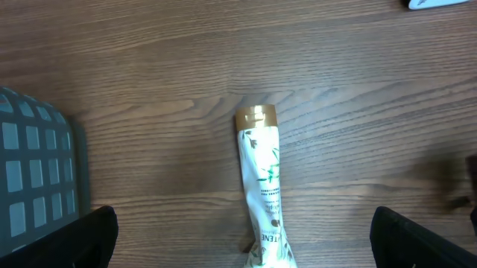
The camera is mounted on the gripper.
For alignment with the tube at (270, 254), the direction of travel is right.
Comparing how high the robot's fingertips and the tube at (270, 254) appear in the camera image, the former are higher.
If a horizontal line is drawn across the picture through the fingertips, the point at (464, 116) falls above it.
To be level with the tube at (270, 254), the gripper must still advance 4in.
